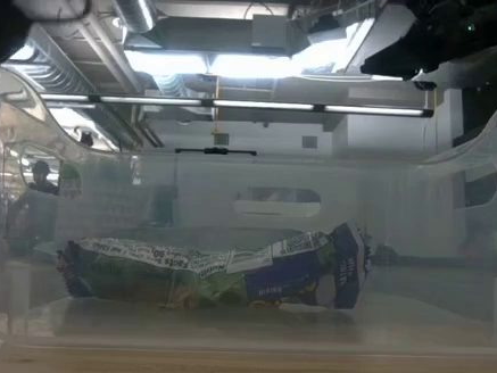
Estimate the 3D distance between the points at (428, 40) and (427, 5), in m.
0.07
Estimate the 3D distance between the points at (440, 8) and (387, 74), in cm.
12.7
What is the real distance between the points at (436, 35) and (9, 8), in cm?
45.5
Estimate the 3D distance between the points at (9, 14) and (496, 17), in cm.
54.8
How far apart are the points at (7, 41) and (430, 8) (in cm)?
44.6
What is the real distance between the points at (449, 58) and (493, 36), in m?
0.05
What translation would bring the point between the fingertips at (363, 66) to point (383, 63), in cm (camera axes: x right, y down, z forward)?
1.9, 0.6, -2.9
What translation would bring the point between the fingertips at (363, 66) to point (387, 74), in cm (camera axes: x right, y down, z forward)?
4.0, 0.6, 1.7
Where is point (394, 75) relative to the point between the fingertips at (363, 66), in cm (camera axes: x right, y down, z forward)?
5.3, 0.5, 2.2
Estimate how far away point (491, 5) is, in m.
0.48
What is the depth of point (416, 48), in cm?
48.8
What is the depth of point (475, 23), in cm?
48.1
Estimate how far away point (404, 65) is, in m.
0.49
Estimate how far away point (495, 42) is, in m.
0.50
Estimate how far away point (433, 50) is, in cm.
47.0
